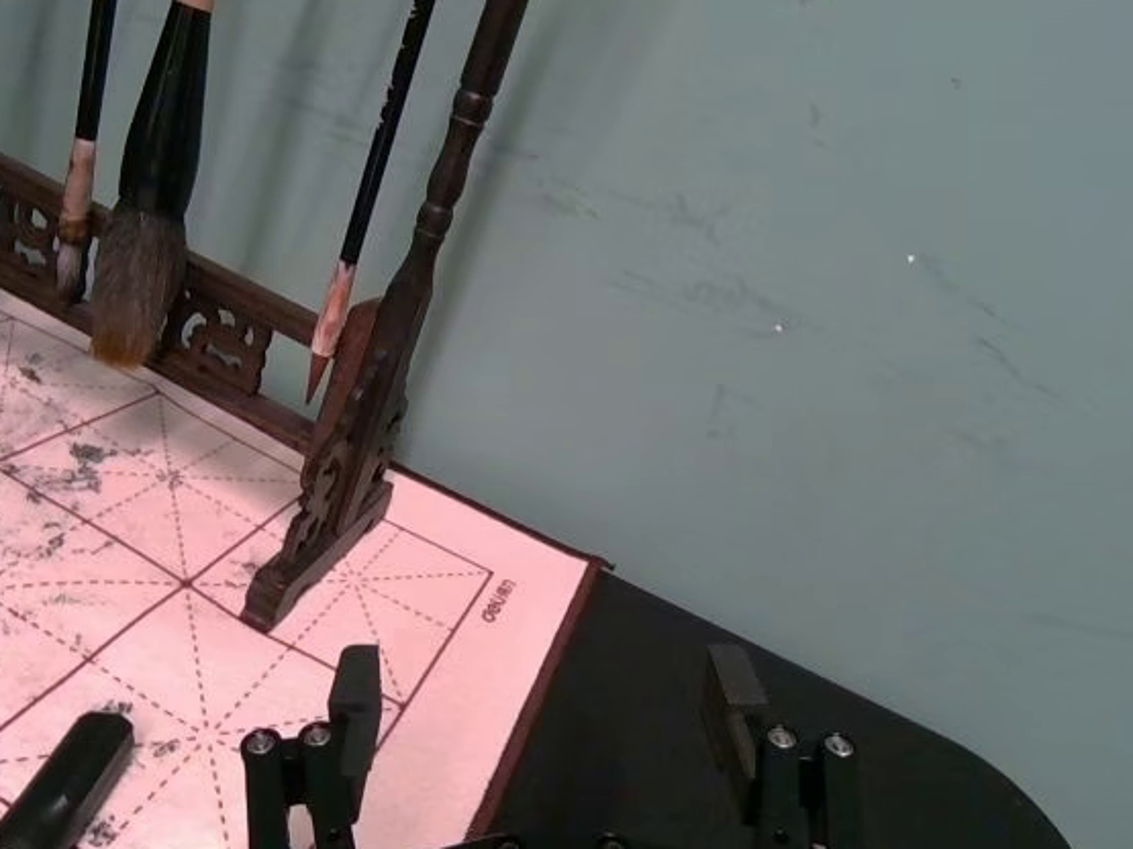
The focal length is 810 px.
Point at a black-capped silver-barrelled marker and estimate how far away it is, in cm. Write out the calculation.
Location: (27, 845)
Endpoints: (17, 799), (76, 839)
Apparent span = √((76 - 17)² + (839 - 799)²) = 71 px
Actual span ≈ 1.9 cm
Depth = focal length · actual span / apparent span = 810 · 1.9 / 71 = 21.7 cm
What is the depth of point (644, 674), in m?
0.35
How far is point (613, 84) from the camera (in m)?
0.35
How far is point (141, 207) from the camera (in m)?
0.29
